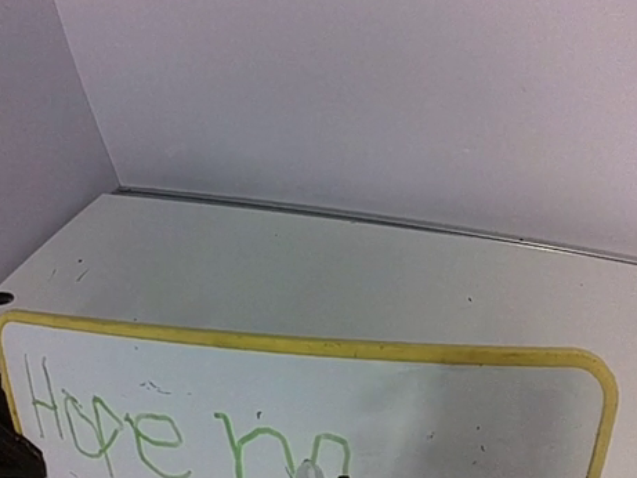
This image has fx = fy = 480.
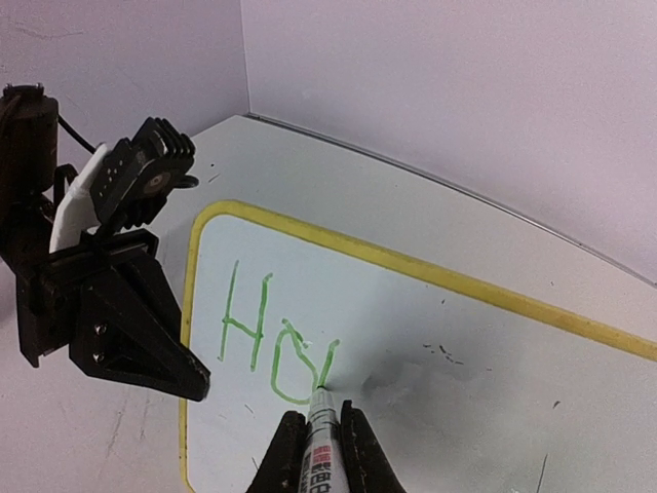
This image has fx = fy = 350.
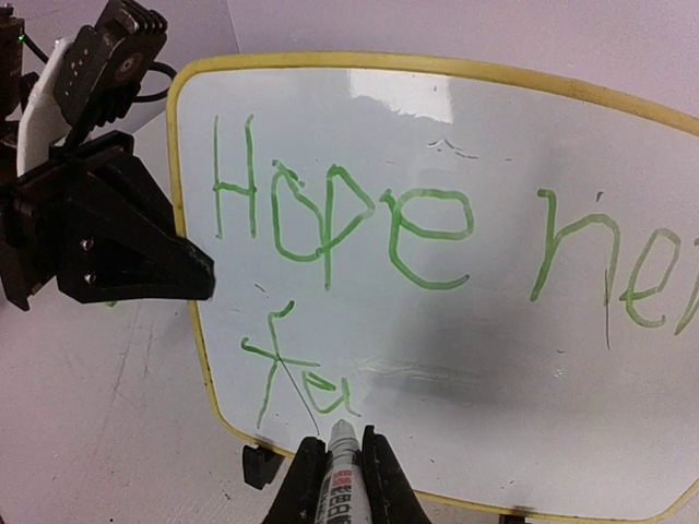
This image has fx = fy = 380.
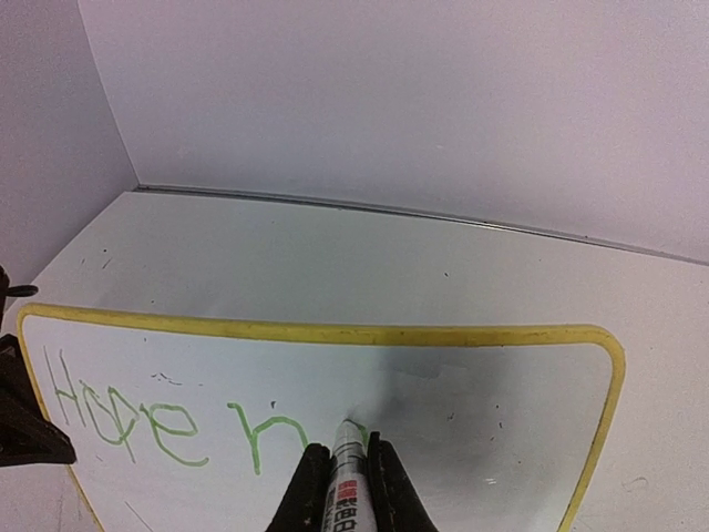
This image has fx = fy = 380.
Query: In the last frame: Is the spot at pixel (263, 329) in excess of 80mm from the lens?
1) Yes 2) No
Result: 1
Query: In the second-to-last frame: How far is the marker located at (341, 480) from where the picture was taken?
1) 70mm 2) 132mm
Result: 1
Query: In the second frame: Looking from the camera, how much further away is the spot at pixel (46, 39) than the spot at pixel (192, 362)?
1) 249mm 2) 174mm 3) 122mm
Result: 2
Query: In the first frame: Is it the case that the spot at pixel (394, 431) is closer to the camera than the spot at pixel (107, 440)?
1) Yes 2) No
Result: 1
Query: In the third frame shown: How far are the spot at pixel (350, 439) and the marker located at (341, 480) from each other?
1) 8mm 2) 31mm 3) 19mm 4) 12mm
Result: 2
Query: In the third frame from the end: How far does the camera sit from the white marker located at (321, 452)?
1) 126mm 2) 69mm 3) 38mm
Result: 2
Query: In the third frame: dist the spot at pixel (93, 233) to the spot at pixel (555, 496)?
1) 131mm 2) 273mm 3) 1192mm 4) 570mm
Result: 2
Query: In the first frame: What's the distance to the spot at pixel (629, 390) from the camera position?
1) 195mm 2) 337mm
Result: 2
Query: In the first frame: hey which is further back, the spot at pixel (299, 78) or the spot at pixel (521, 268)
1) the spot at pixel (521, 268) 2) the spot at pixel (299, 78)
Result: 2
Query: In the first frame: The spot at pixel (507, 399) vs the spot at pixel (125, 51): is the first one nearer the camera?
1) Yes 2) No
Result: 1
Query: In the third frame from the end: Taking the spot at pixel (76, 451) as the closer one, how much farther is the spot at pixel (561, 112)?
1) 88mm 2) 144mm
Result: 2
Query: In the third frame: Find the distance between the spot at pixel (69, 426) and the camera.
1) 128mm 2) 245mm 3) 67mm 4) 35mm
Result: 2
